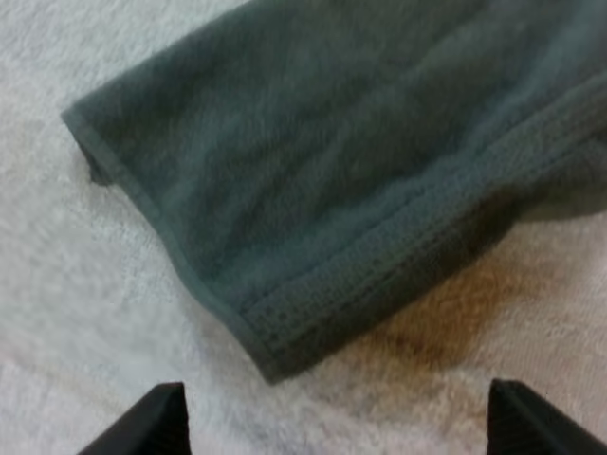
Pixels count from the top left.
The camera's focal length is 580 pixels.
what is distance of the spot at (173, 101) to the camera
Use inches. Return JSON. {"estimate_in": 12.0}
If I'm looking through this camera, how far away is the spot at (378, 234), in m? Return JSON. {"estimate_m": 0.296}
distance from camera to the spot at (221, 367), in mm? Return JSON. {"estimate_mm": 314}
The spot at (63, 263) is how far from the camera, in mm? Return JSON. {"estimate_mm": 317}
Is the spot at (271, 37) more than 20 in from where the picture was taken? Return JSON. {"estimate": false}
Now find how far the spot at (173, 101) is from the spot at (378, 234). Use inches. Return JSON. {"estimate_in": 5.1}
